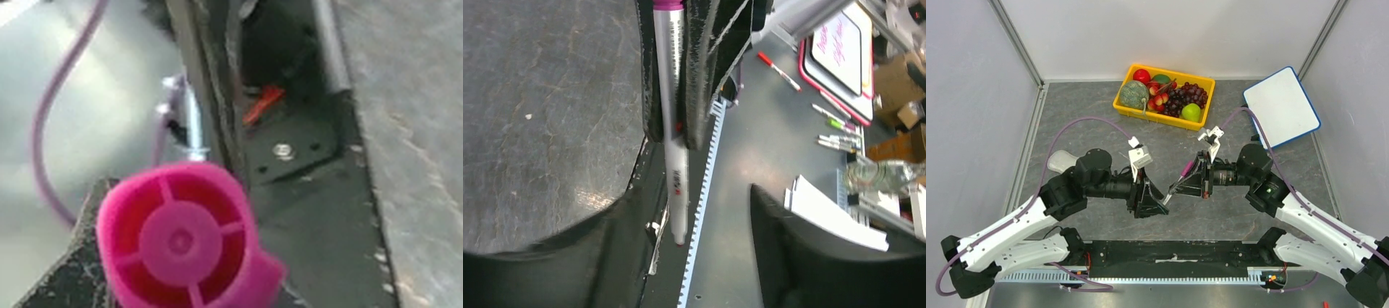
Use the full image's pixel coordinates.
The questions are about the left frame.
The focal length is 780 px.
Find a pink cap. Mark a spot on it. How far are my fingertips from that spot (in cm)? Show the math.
Where the fingertips would meet: at (163, 202), depth ≈ 14.9 cm
Pink cap: at (178, 243), depth ≈ 9.0 cm
Ahead = object depth - fingertip depth = 9.0 - 14.9 = -5.9 cm
Right of the fingertips ≈ 0.3 cm
Down from the fingertips ≈ -0.2 cm
Total distance = sqrt(ahead^2 + right^2 + down^2) = sqrt((-5.9)^2 + 0.3^2 + (-0.2)^2) = 5.9 cm
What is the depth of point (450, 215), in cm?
42.2
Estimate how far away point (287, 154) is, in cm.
50.3
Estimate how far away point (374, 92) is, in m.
0.498
